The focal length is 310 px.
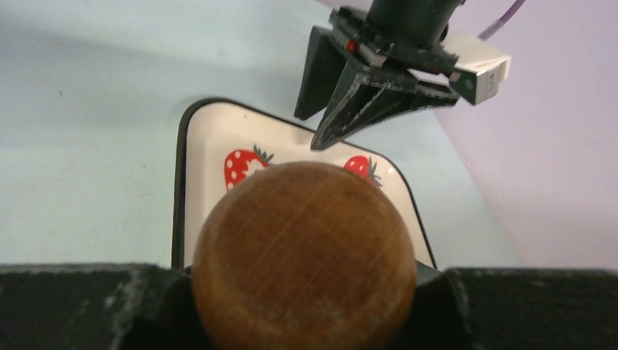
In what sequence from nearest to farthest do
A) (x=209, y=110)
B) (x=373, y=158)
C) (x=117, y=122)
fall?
(x=117, y=122) → (x=209, y=110) → (x=373, y=158)

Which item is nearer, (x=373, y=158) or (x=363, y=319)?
(x=363, y=319)

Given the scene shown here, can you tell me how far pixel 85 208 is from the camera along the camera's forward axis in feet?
0.529

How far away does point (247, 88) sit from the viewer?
29.1 cm

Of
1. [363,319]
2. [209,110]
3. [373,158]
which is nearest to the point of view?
[363,319]

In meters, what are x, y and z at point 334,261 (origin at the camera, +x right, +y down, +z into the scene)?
(0.005, 0.018, 0.066)

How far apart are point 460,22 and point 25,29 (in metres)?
0.621

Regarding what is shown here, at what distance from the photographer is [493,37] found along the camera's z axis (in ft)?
1.770

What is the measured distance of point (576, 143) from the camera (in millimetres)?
479

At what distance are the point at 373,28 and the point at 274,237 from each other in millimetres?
193

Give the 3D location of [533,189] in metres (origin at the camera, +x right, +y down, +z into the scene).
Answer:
(0.373, 0.022, 0.523)

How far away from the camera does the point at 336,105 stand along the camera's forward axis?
0.229 meters

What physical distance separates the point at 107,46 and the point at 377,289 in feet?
0.804

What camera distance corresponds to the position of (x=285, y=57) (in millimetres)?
361

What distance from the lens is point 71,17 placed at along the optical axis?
0.682ft

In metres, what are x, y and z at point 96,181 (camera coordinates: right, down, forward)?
(-0.118, 0.003, 0.171)

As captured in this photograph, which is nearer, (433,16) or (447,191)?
(433,16)

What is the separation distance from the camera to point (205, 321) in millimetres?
64

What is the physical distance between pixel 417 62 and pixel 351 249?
19.0cm

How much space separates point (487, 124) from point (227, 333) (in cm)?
61.3

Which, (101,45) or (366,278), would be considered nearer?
(366,278)

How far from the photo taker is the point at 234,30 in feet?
1.054

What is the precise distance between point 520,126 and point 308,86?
0.437 metres
